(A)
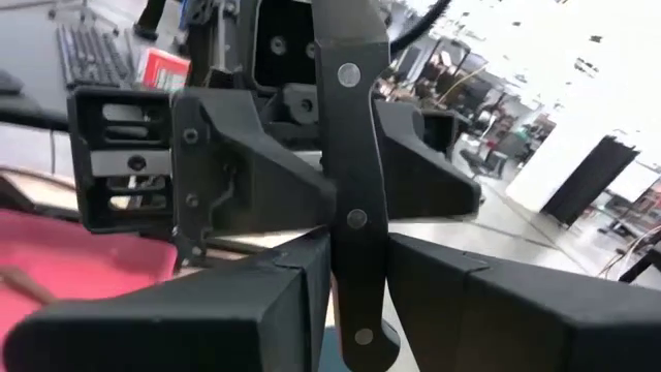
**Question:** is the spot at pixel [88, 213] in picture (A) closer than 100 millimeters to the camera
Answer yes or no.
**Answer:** no

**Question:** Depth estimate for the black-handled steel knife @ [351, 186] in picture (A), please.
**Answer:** 99 millimeters

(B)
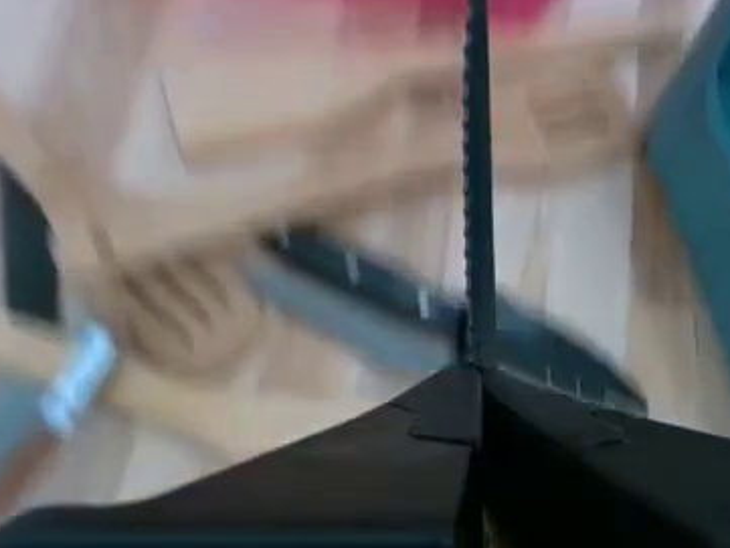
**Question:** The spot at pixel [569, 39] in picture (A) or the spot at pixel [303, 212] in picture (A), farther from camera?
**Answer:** the spot at pixel [569, 39] in picture (A)

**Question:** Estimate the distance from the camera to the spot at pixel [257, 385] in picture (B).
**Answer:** 297 millimeters

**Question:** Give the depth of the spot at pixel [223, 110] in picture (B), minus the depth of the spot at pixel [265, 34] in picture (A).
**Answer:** 180 millimeters

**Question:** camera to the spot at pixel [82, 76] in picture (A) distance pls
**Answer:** 809 millimeters

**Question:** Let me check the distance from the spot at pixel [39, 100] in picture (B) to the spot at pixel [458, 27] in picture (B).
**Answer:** 221 millimeters

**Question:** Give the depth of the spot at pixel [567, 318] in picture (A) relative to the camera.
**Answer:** 41 millimeters

